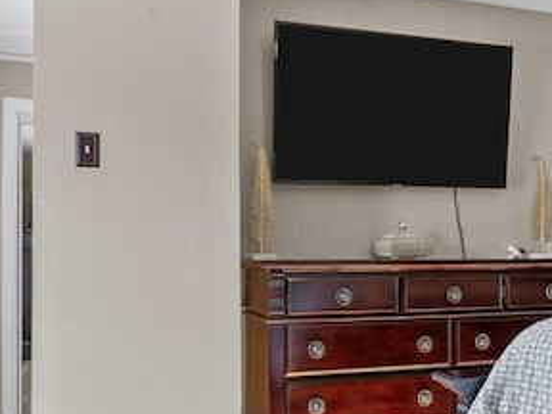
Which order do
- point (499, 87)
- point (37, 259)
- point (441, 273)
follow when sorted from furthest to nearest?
point (499, 87) → point (441, 273) → point (37, 259)

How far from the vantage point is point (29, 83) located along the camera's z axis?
3909mm

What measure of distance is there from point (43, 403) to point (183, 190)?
84 centimetres

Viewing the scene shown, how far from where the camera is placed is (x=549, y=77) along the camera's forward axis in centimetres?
323

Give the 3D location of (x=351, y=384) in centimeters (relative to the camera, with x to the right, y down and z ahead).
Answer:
(28, 66, 227)

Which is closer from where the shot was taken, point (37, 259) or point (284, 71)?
point (37, 259)

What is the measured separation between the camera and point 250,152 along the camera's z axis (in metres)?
2.72

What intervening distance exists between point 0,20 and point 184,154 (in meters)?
1.80

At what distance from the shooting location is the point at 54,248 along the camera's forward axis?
2065 millimetres

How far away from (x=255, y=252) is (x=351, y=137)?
648 mm

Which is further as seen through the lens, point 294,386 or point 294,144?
point 294,144

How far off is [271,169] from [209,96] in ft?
1.79

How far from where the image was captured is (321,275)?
7.47 feet

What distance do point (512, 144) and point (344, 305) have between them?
1.41 meters

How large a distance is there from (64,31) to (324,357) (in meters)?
1.41

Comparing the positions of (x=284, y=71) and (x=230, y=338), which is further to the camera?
(x=284, y=71)

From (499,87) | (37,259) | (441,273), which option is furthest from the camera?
(499,87)

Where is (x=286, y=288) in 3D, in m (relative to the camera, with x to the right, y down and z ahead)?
(0.04, 0.30, 2.25)

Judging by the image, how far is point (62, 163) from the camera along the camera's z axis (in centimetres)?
210

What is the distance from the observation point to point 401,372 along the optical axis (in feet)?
7.64

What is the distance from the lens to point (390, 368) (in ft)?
7.61

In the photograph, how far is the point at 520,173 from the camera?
3.13 metres

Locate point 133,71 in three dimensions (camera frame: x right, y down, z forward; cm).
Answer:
(-48, -45, 221)
